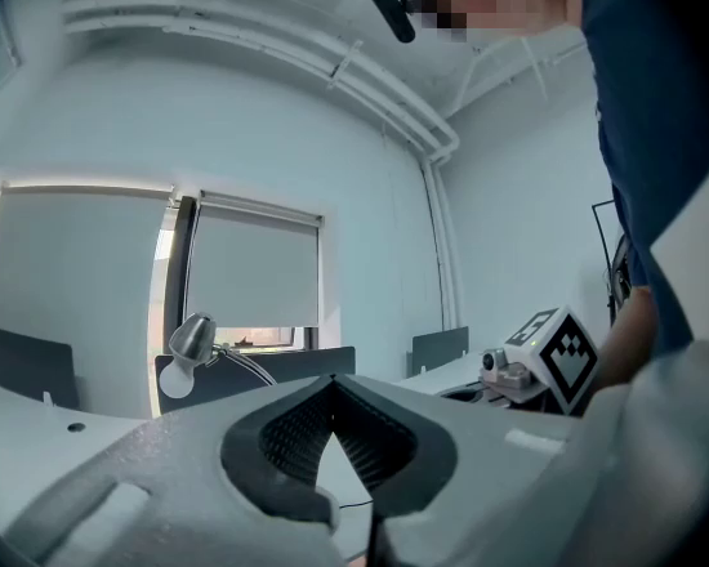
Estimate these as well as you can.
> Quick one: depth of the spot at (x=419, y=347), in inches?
45.2 in.
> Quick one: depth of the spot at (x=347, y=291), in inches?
40.7 in.
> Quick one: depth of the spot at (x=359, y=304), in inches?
41.9 in.
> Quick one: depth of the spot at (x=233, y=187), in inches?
32.1 in.
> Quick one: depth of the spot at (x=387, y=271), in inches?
49.4 in.
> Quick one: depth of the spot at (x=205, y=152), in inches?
27.1 in.
